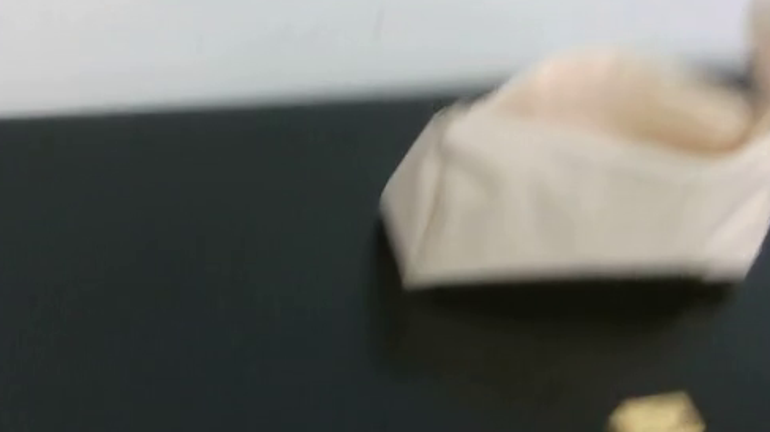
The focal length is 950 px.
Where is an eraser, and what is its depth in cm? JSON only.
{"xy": [655, 421], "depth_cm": 44.9}
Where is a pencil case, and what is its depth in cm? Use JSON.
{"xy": [592, 195], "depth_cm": 45.8}
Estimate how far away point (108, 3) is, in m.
0.528
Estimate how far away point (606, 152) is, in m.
0.454
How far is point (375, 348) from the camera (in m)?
0.472
